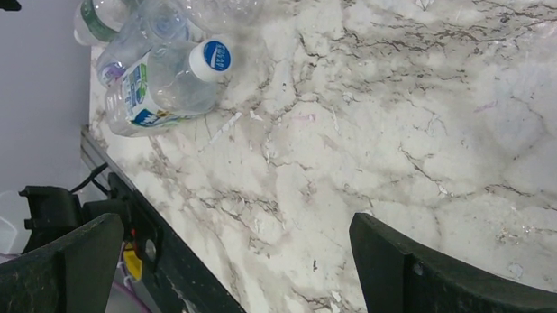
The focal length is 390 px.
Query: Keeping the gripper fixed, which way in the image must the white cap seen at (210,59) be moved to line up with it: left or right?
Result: right
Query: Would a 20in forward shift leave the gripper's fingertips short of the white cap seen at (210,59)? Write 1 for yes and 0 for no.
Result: 0
